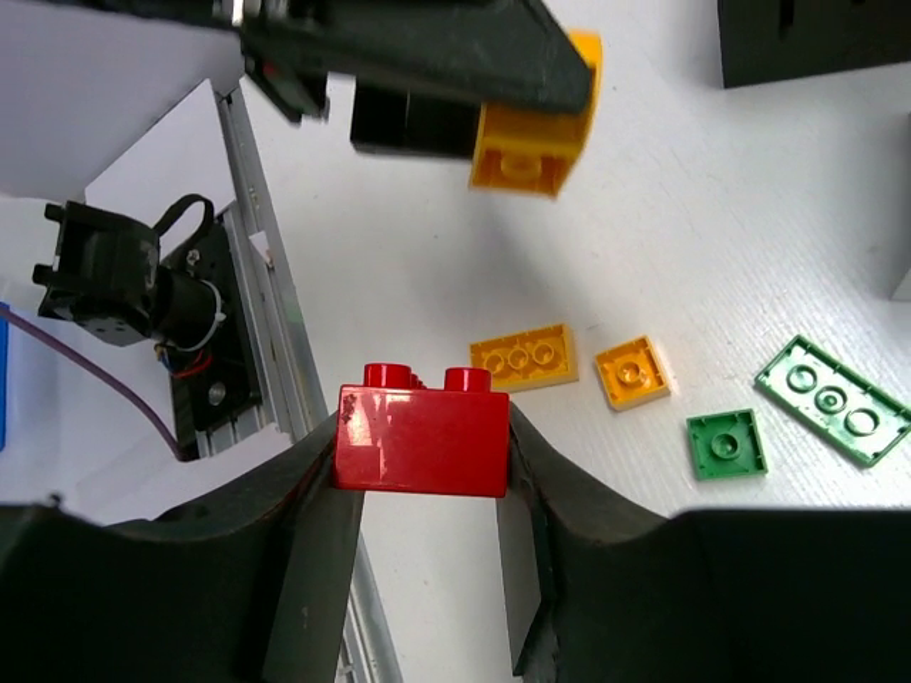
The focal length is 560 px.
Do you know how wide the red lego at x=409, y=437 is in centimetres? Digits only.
2.0
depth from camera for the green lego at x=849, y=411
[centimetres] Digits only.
26.6
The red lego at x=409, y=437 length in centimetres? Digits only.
3.3
